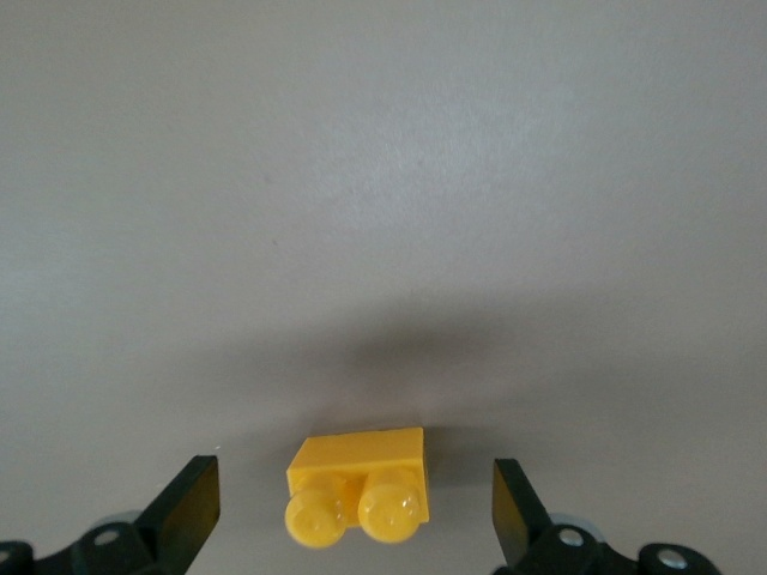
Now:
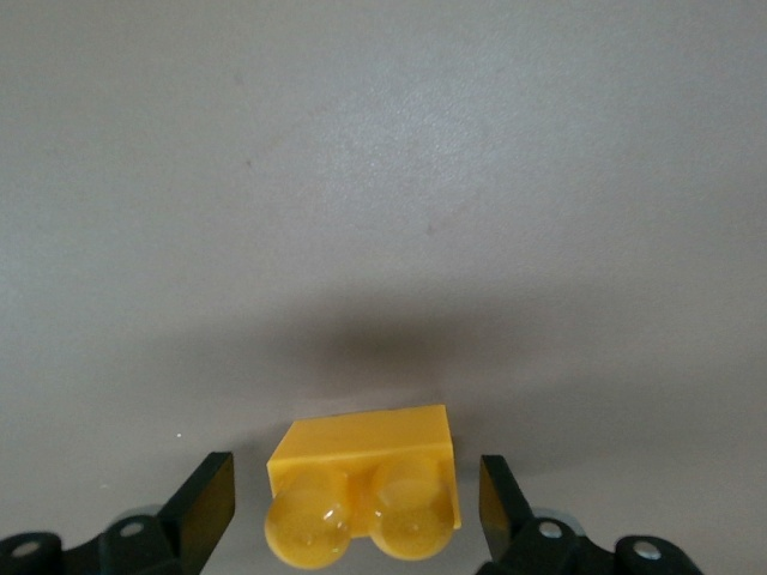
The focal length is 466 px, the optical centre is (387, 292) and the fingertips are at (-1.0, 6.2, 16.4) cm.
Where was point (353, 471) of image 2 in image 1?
[349, 477]
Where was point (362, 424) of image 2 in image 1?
[358, 442]
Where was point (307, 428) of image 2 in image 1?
[316, 443]
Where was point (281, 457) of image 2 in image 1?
[296, 466]
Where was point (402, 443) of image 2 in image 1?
[386, 458]
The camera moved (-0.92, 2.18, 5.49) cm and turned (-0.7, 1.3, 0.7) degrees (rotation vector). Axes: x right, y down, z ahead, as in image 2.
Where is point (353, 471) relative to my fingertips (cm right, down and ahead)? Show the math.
Same point in image 1: (349, 477)
Lens distortion: small
With the camera's turn undone = (349, 477) rotated by (0.7, -1.3, -0.7) degrees = (341, 471)
Shift in x = 341 - 353 = -12 px
Pixels from centre = 341 - 387 = -46 px
Depth = (focal length * move right - pixels from centre * move ahead) / shift = (466 * (-0.92) - (-46) * 5.49) / (-12) = (-428.72 - (-252.54)) / (-12) = -176.18 / (-12) = 14.7 cm
Right of the camera = (x - centre x) * depth / focal length = (353 - 387) * 14.7 / 466 = -1.1 cm
Down from the camera = (y - centre y) * depth / focal length = (471 - 292) * 14.7 / 466 = 5.6 cm
Offset = (right, down, depth) - fingertips = (-1.1, 5.6, 14.7) - (-1.0, 6.2, 16.4) = (-0.1, -0.6, -1.7) cm
Is that point where the fingertips would close? yes
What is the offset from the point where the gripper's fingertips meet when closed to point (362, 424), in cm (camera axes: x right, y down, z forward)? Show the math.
Same point in image 1: (358, 442)
Lens distortion: small
With the camera's turn undone = (358, 442) rotated by (0.7, -1.3, -0.7) degrees = (349, 436)
Shift in x = 349 - 362 = -13 px
Pixels from centre = 349 - 387 = -38 px
Depth = (focal length * move right - pixels from centre * move ahead) / shift = (466 * (-0.92) - (-38) * 5.49) / (-13) = (-428.72 - (-208.62)) / (-13) = -220.1 / (-13) = 16.9 cm
Right of the camera = (x - centre x) * depth / focal length = (362 - 387) * 16.9 / 466 = -0.9 cm
Down from the camera = (y - centre y) * depth / focal length = (424 - 292) * 16.9 / 466 = 4.8 cm
Offset = (right, down, depth) - fingertips = (-0.9, 4.8, 16.9) - (-1.0, 6.2, 16.4) = (0.1, -1.4, 0.5) cm
Is that point where the fingertips would close? maybe
